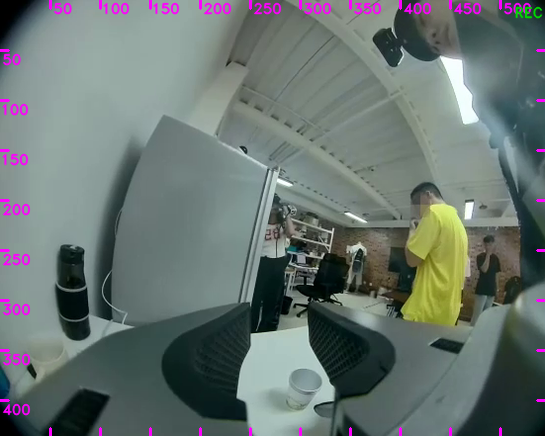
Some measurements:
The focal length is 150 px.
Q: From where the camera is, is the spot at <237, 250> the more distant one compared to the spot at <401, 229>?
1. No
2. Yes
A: 1
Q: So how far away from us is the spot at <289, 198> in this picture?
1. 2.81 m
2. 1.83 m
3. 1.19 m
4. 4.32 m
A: 4
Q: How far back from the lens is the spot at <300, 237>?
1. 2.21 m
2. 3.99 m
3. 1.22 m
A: 2
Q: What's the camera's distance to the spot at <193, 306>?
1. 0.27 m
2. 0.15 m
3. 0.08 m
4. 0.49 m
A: 4
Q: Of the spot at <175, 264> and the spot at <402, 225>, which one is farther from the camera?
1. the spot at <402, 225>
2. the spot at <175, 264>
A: 1
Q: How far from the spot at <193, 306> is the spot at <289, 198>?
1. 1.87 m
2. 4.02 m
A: 2
